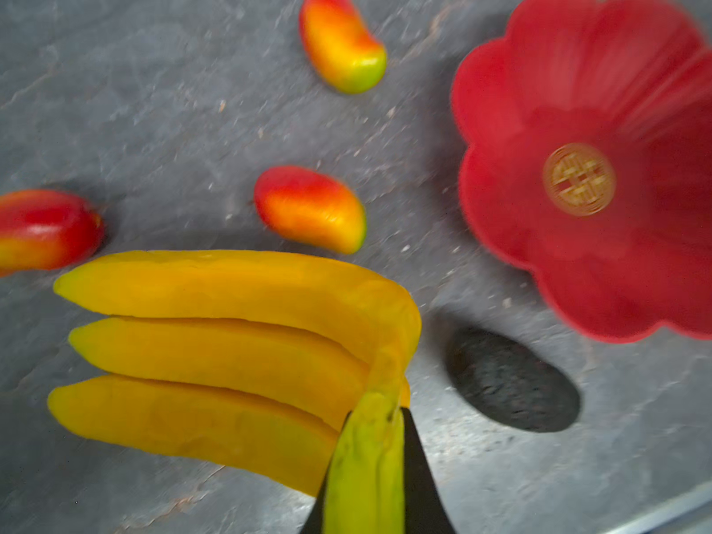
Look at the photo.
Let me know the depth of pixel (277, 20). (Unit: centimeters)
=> Approximately 26.7 cm.
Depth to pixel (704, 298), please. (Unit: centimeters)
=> Maybe 19.2 cm.
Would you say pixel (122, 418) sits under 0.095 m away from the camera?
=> No
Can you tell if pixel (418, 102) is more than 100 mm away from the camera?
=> Yes
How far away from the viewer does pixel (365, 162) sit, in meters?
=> The camera is 0.247 m from pixel (365, 162).
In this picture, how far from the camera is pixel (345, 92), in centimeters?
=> Around 24.0 cm.
